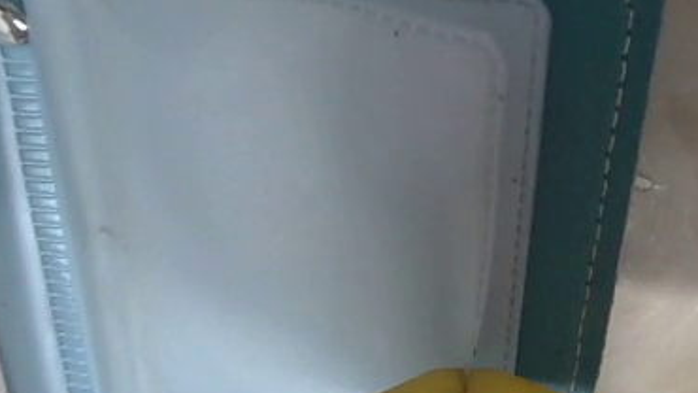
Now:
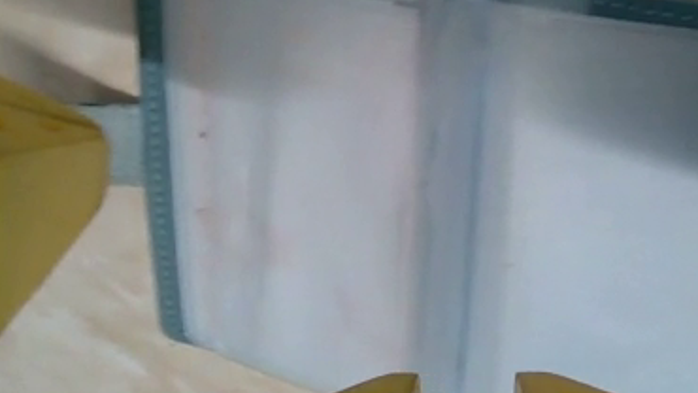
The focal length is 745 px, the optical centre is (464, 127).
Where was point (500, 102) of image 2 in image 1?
[68, 93]
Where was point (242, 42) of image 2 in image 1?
out of view
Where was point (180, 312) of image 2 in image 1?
out of view
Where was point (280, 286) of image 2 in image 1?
out of view
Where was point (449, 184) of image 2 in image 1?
[23, 212]
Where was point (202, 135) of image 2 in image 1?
out of view
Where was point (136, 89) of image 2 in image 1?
out of view
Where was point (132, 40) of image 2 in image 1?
out of view
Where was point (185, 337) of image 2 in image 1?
out of view
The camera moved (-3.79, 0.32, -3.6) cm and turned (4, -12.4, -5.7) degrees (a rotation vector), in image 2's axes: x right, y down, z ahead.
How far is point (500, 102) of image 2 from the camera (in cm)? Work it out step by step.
Same point in image 1: (68, 93)
Lens distortion: small
Without the rotation = (68, 93) rotated by (-4, 12.4, 5.7) degrees = (259, 118)
Disparity in x = 259 − 500 = -241 px
Pixels from centre = 259 − 464 = -205 px
Depth = (focal length × move right − pixels from centre × move ahead) / disparity = (745 × (-3.79) − (-205) × (-3.6)) / (-241) = (-2823.55 − 738) / (-241) = -3561.55 / (-241) = 14.8 cm
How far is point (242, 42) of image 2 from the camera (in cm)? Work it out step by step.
Same point in image 1: out of view, so can't triangulate
Estimated depth ≈ 15.3 cm
